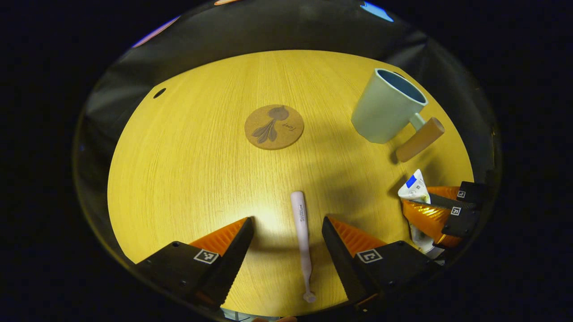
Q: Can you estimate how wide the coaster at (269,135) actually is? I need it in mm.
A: 72 mm wide.
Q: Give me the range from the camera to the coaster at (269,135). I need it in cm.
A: I'd estimate 16.2 cm.
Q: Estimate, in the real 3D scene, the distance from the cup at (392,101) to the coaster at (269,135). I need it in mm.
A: Roughly 141 mm.
